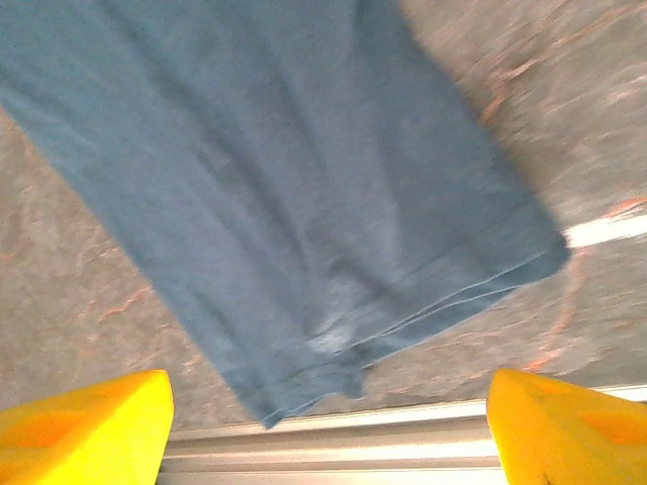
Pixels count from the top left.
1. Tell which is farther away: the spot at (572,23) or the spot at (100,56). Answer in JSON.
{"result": "spot at (100,56)"}
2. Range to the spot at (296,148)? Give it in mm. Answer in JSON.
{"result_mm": 188}
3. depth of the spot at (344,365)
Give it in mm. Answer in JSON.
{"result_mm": 226}
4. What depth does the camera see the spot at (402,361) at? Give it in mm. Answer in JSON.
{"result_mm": 210}
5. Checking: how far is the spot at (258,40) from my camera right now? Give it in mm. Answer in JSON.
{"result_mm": 175}
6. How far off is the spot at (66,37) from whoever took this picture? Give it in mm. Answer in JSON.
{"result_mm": 217}
